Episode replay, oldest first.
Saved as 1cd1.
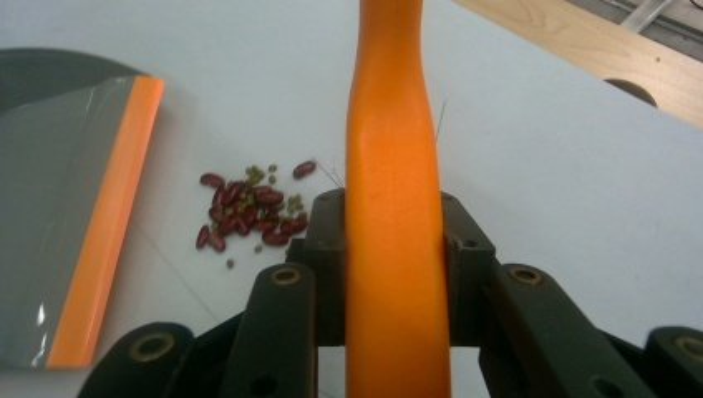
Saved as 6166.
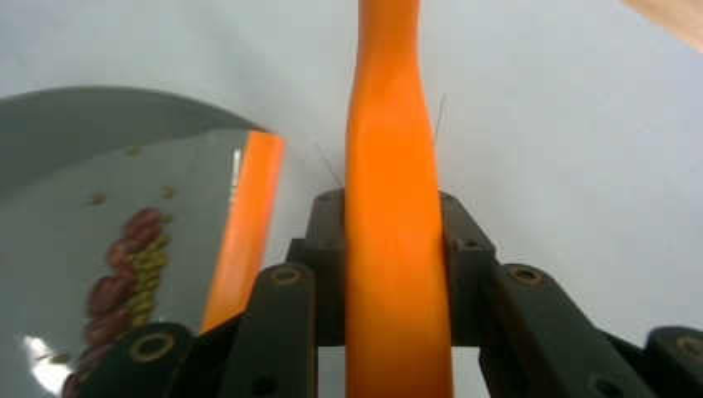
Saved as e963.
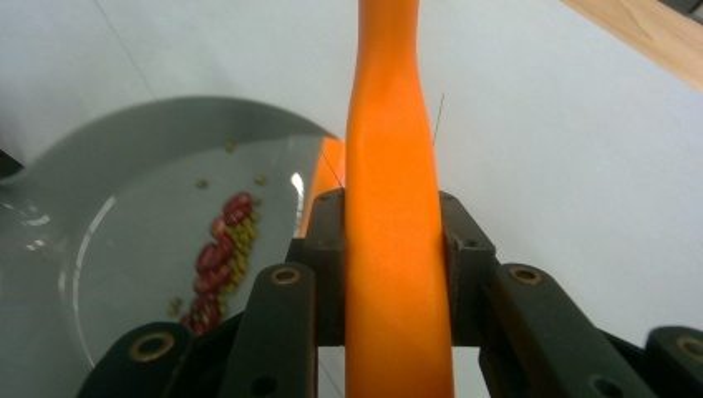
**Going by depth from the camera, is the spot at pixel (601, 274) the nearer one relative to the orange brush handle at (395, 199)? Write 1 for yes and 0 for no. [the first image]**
0

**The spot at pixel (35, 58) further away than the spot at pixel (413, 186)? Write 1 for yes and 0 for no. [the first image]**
1

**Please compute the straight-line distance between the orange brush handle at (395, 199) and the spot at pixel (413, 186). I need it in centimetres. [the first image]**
The distance is about 0.6 cm.

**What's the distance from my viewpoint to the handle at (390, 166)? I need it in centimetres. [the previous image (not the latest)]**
8.9 cm.

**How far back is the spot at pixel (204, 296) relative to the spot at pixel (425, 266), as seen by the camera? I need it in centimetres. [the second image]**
Something like 7.2 cm.

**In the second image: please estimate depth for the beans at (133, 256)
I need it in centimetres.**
Roughly 15.6 cm.

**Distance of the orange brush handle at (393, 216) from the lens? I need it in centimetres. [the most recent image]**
I'd say 8.4 cm.

